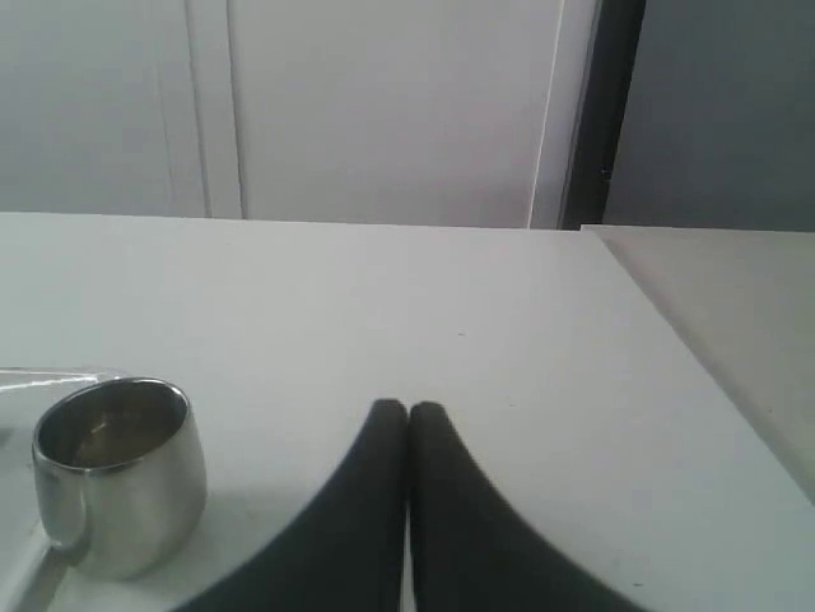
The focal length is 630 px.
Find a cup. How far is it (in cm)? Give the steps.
Pixel: (121, 473)
Opposite edges: (99, 383), (141, 572)
Apparent size = √((141 − 99)² + (572 − 383)²) = 194 px
Physical size ≈ 9.6 cm
Depth = focal length × physical size ÷ apparent size = 630 × 9.6 ÷ 194 = 31.2 cm
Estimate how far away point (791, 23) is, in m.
0.786
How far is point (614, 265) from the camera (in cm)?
69.4
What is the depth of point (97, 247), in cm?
67.0
